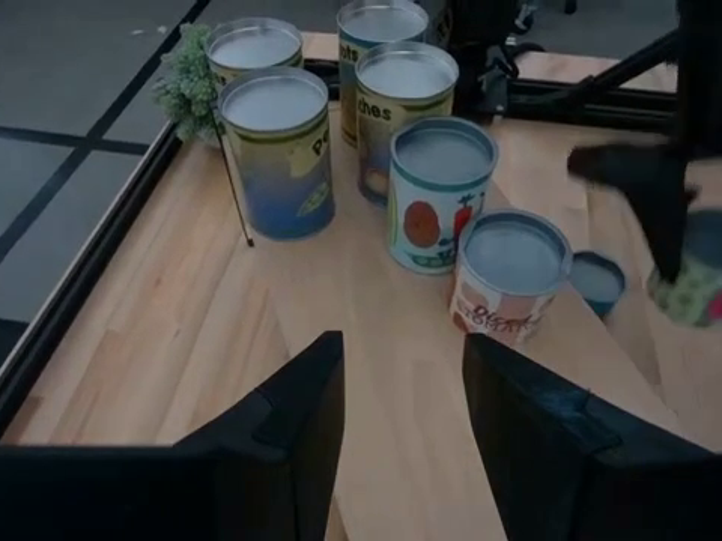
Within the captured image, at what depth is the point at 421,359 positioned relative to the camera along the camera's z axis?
30.0 cm

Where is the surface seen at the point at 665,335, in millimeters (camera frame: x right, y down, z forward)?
(302, 65, 474)

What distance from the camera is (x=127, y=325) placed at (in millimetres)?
492

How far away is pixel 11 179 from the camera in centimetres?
198.7

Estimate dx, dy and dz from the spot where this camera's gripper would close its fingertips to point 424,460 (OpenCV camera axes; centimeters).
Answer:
(2.3, 8.3, 15.3)

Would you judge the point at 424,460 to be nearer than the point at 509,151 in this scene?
Yes

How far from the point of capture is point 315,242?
35.8cm

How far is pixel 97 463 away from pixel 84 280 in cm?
55.1

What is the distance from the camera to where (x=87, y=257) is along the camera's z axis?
529mm

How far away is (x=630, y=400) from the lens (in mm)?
283

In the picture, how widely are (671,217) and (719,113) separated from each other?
62 millimetres

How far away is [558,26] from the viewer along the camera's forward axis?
8.882 feet

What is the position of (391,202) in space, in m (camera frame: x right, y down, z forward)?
(0.020, -0.044, 0.314)

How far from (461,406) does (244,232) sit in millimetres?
365

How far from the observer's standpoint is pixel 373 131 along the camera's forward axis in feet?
1.073

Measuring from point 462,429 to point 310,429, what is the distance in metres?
0.227

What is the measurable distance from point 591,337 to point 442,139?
0.521ft

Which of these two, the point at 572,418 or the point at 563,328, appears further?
the point at 563,328

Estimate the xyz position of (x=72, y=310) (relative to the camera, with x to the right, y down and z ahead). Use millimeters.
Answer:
(-293, 41, 497)

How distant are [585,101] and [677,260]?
437 millimetres

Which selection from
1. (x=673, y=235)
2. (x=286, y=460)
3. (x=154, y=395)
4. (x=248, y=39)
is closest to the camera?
(x=286, y=460)

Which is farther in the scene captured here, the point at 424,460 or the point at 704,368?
the point at 704,368

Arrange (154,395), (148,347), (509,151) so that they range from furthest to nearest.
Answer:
(509,151)
(148,347)
(154,395)

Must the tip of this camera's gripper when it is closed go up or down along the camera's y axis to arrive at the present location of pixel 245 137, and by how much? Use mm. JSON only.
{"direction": "up", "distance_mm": 98}

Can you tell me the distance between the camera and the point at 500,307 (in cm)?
27.8

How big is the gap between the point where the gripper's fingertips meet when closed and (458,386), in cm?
19.2

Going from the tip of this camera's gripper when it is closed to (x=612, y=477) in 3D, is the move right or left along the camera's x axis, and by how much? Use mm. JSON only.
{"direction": "right", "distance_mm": 17}
